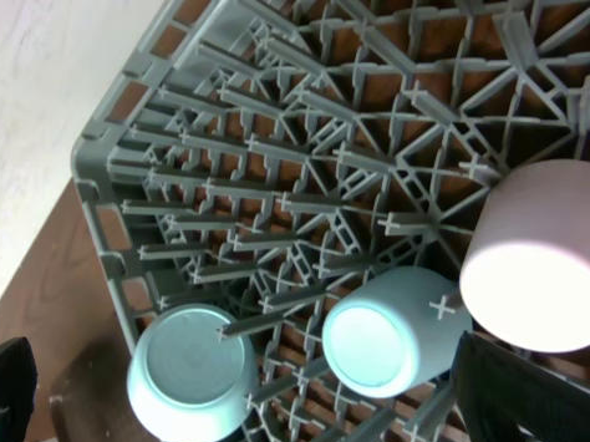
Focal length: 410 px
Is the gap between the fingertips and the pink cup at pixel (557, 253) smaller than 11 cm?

no

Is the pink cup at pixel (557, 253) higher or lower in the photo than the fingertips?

higher

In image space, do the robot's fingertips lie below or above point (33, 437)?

above

